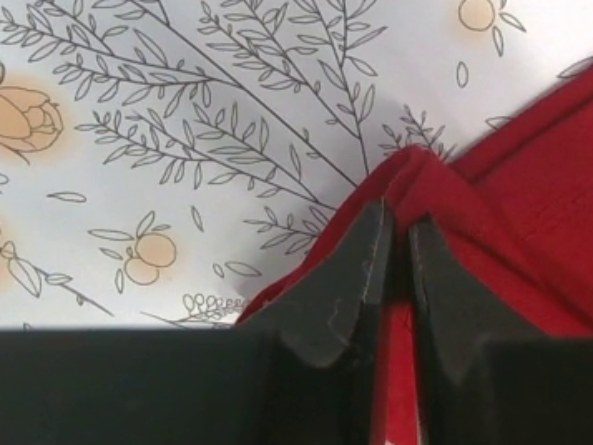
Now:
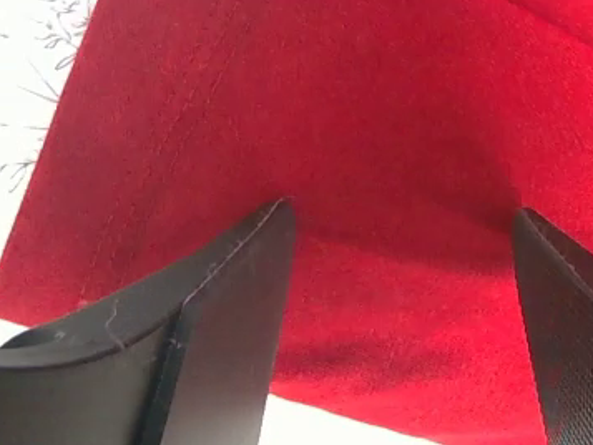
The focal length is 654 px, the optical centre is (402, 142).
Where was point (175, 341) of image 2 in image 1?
on the gripper
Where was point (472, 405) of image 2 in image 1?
out of view
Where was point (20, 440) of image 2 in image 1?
on the gripper
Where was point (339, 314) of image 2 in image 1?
hidden
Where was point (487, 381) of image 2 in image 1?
out of view
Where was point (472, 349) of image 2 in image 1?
out of view
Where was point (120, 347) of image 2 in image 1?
on the gripper
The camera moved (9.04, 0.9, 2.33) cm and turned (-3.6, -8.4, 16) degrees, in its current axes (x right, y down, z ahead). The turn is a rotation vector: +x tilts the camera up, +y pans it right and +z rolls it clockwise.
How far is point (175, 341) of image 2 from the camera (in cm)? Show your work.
Same point in image 1: it moves with the camera, so can't triangulate
Depth by eye ≈ 8.0 cm
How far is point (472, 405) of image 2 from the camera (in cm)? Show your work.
Same point in image 1: out of view, so can't triangulate
Depth by eye ≈ 17.7 cm
